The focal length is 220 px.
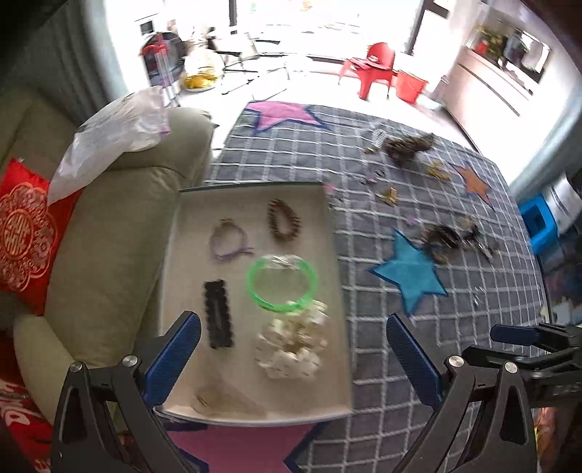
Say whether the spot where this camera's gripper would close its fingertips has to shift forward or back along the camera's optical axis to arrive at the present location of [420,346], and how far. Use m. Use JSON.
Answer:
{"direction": "back", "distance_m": 0.055}

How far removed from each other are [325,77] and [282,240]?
7.252ft

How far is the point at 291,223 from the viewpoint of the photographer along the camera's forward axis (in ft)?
0.994

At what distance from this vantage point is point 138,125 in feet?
1.229

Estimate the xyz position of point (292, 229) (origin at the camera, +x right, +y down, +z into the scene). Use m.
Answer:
(-0.001, -0.026, 0.299)

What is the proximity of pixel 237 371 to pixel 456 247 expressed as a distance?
1.228 feet

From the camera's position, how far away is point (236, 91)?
1.496 meters

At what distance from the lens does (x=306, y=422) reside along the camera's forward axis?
17.7 centimetres

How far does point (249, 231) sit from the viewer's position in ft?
0.971

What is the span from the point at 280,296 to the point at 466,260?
0.316 metres

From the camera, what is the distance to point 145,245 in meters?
0.413

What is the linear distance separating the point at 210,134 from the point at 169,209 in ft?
0.807

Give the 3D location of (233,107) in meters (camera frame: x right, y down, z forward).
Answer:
(-0.438, -1.036, 1.374)

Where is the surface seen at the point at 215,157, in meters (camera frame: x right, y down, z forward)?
(-0.138, -0.162, 0.360)

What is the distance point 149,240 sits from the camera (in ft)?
1.378

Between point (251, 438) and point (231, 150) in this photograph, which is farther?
point (231, 150)

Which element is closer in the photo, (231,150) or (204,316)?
(204,316)

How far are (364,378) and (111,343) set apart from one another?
1.553ft

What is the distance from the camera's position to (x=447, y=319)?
0.258 m

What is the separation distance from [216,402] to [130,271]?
0.343 metres

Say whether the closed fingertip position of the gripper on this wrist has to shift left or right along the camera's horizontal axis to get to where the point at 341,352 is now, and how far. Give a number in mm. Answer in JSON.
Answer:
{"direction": "right", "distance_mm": 52}

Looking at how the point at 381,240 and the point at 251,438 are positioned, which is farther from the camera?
the point at 381,240

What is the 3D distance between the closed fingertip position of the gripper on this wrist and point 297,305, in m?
0.102

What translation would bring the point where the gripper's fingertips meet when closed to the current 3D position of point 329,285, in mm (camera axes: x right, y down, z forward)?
(44, 10, 134)

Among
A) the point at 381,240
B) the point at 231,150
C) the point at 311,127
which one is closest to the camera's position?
the point at 381,240

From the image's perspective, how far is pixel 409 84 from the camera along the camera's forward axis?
148.0cm

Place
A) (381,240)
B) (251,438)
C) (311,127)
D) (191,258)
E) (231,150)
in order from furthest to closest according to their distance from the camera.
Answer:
(311,127)
(231,150)
(381,240)
(191,258)
(251,438)
